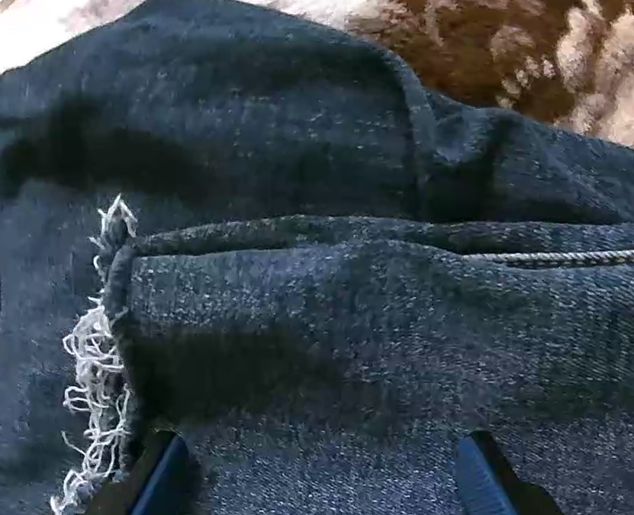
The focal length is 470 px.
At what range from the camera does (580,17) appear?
0.390 ft

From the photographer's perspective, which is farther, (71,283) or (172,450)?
(71,283)

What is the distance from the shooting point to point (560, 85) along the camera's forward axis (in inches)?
4.64

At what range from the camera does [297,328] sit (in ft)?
0.309

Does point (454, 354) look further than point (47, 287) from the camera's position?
No

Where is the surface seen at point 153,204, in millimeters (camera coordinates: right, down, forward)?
(-46, -16, 127)

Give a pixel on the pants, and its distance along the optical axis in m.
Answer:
(325, 333), 0.094 m

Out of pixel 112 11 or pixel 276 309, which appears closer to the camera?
pixel 276 309

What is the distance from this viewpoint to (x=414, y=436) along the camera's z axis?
0.096m

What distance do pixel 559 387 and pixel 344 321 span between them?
0.049 meters

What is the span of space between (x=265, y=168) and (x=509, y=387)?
77mm

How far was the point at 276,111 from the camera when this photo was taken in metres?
0.118

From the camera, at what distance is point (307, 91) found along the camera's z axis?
0.388 ft

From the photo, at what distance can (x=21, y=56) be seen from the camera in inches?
6.71

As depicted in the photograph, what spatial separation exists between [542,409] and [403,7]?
0.399ft

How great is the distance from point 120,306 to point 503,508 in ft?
0.301

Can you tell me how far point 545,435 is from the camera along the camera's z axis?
0.292ft

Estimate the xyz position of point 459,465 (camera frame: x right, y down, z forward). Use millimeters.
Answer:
(31, 44, 90)
